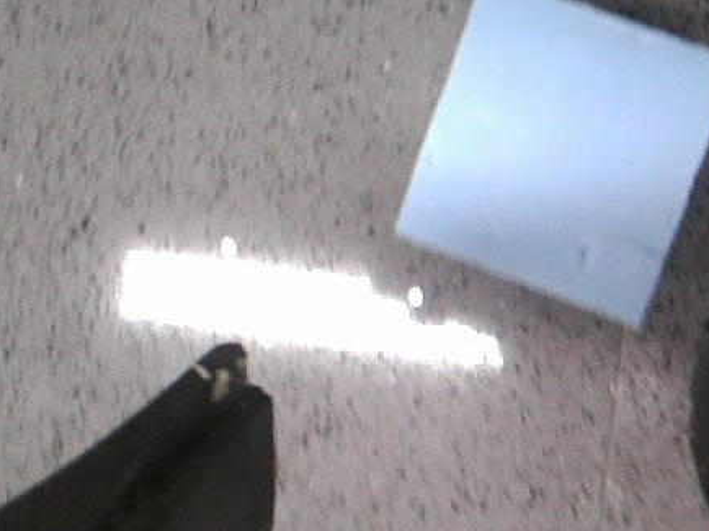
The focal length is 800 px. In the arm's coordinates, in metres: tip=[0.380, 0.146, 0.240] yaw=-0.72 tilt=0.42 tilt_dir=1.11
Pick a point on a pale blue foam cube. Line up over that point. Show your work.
Pale blue foam cube: at (570, 129)
Where the gripper would land: (522, 299)
Gap right in the picture ≈ 0.014 m
Gap up in the picture ≈ 0.044 m
Picture right, in the arm's axes = (cos(yaw), sin(yaw)) = (cos(-0.72), sin(-0.72)) = (0.752, -0.659)
Picture up, in the arm's axes = (-sin(yaw), cos(yaw)) = (0.659, 0.752)
Move = gap right × picture right + gap up × picture up = 0.014 × (0.752, -0.659) + 0.044 × (0.659, 0.752) = (0.040, 0.024) m
Target = tip + move = (0.380, 0.146) + (0.040, 0.024) = (0.420, 0.170) m
Distance to move = √(0.040² + 0.024²) = 0.047 m
Lined up to begin with (within 0.02 m)? 0.047 ≥ 0.02, so no
